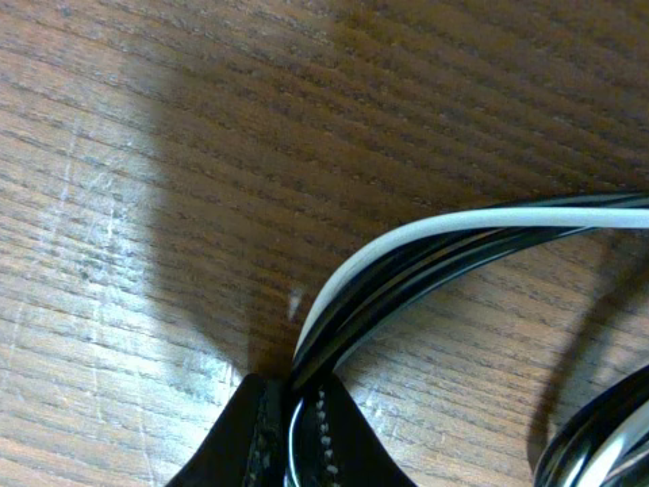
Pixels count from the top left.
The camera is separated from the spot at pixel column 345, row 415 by 3 in.
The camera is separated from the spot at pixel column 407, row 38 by 3 in.
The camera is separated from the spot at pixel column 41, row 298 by 3 in.
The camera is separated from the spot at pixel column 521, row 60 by 3 in.
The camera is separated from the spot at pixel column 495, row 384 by 4 in.
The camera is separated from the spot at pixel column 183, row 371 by 4 in.
